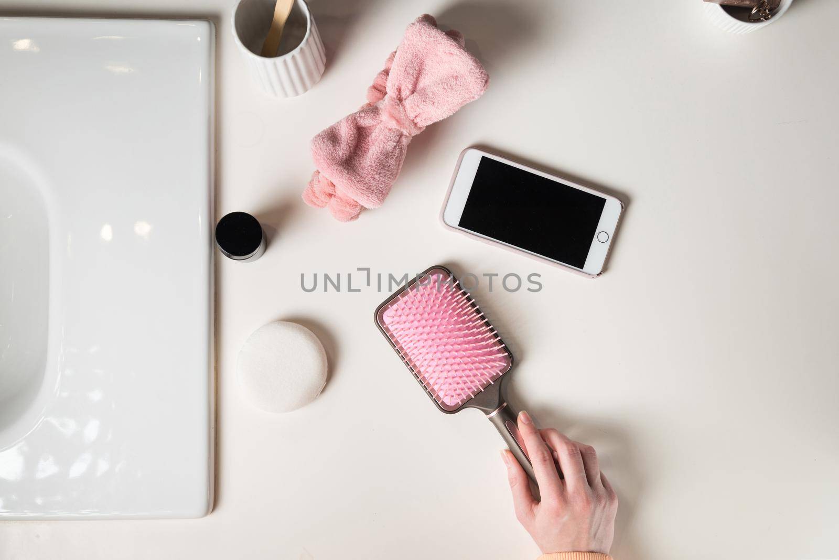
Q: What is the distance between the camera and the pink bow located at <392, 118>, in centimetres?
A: 47 cm
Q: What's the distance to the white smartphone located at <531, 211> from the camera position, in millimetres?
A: 515 mm
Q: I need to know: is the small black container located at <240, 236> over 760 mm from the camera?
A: No
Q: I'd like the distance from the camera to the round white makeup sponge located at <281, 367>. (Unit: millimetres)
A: 500 mm
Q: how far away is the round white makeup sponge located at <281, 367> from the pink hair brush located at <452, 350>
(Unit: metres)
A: 0.14 m
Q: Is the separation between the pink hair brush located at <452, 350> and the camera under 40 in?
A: Yes
